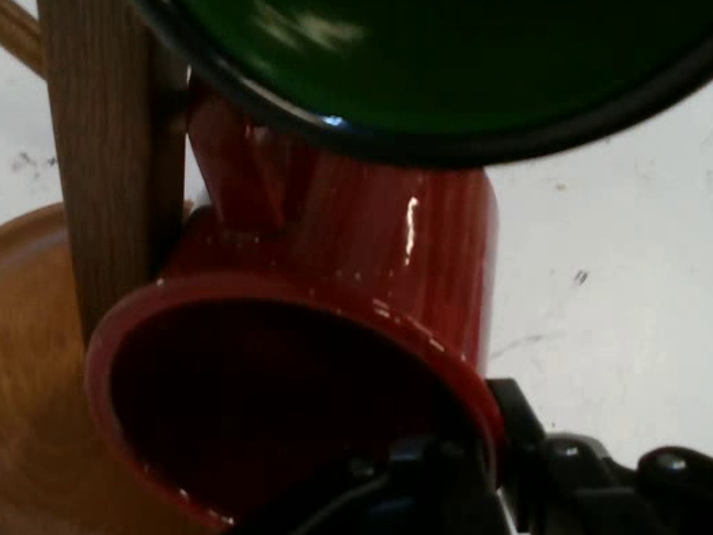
Verify: the spot at pixel [26, 148] has smaller depth from the camera than the spot at pixel [128, 150]. -> No.
